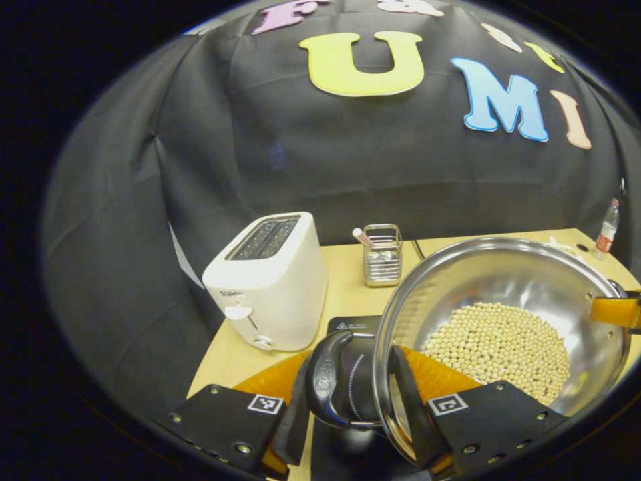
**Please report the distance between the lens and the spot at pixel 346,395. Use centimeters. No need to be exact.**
It's roughly 18 cm from the lens.

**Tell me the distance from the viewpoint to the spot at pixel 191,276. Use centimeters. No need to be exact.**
It's 69 cm away.

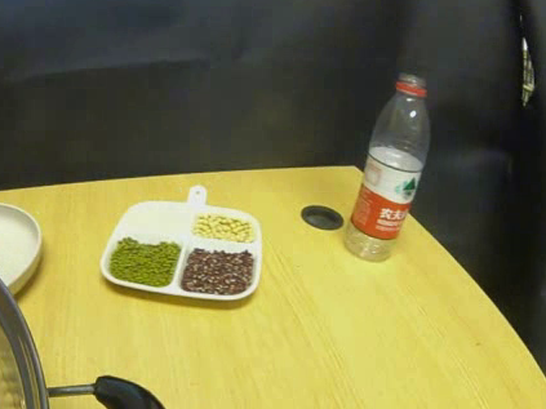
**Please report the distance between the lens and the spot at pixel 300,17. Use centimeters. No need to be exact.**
It's roughly 58 cm from the lens.

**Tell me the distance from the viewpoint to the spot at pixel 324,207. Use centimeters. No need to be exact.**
It's 59 cm away.

